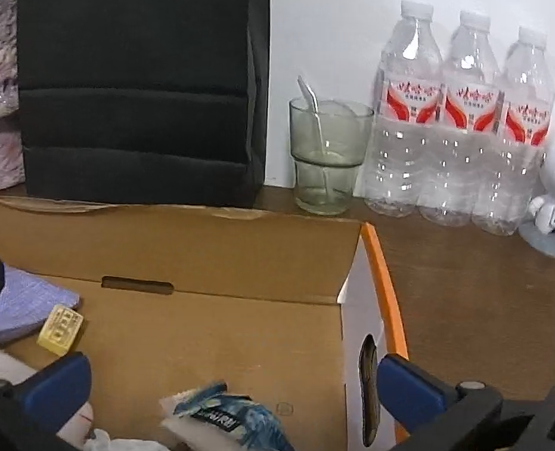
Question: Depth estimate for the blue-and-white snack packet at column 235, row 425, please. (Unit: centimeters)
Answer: 19.1 cm

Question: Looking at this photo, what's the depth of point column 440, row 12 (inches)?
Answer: 16.1 in

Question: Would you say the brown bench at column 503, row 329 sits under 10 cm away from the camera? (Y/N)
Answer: N

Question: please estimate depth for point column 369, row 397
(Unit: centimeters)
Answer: 20.9 cm

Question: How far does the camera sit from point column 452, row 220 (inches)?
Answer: 18.3 in

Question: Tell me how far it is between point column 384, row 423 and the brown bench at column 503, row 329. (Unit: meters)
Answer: 0.192 m

